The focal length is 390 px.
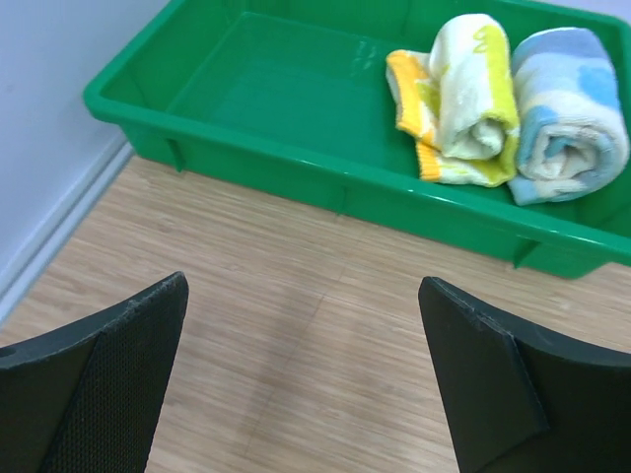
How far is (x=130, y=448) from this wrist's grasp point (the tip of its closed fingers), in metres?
0.076

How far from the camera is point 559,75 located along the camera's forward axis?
269 millimetres

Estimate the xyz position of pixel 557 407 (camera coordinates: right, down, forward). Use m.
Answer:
(0.044, 0.031, 0.070)

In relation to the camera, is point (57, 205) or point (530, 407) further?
point (57, 205)

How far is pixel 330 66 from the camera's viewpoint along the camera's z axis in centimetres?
36.7

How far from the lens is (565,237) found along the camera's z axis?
0.687 ft

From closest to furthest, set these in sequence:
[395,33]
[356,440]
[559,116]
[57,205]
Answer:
[356,440] → [559,116] → [57,205] → [395,33]

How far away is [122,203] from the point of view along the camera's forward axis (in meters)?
0.283

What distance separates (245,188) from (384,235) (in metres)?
0.109

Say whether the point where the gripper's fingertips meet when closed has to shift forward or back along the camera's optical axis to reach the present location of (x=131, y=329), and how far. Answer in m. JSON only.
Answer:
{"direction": "back", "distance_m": 0.047}

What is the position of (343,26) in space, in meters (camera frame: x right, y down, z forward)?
(0.028, -0.216, 0.390)

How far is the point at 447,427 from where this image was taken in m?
0.214

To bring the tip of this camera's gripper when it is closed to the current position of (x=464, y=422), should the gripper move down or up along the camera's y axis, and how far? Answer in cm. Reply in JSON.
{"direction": "down", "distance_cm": 3.4}

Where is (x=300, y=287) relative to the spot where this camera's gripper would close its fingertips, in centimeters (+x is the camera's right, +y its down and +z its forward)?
(-0.7, 1.4, 10.5)

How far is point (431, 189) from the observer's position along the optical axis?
21.9cm

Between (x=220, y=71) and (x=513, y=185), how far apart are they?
272mm

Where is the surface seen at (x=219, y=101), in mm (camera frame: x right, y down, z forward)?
(-85, -120, 337)

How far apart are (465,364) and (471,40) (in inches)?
10.82

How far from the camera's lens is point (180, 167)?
0.286 meters

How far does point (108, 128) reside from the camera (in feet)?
1.130

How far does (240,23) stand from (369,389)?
1.221 ft

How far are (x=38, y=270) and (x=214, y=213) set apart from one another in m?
0.123

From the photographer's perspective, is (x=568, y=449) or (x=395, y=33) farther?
(x=395, y=33)

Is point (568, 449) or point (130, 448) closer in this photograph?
point (568, 449)

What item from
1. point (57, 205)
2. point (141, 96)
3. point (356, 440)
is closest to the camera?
point (356, 440)

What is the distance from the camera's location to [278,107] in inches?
13.20

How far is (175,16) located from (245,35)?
9.4 centimetres
